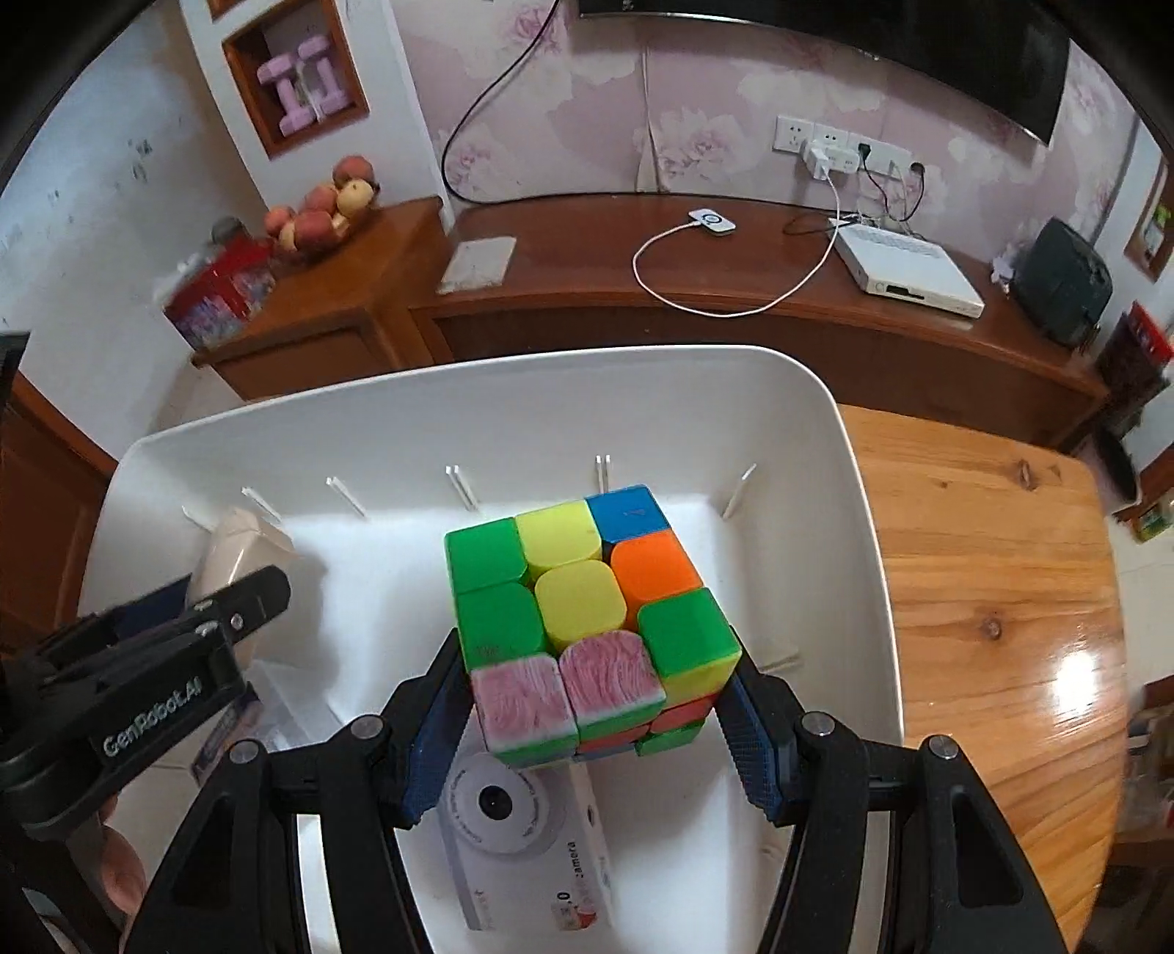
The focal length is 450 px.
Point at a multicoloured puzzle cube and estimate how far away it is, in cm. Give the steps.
Position in the image: (580, 610)
Endpoints: (465, 663), (716, 602)
Size in pixels = sqrt((716 - 465)**2 + (663 - 602)**2) = 258 px
Real size ~ 5.4 cm
Distance from the camera = focal length * real size / size in pixels = 450 * 5.4 / 258 = 9.4 cm
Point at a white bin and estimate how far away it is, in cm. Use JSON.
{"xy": [844, 514], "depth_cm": 10.5}
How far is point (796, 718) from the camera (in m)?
0.08
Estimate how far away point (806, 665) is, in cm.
12.5
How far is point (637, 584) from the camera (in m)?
0.10
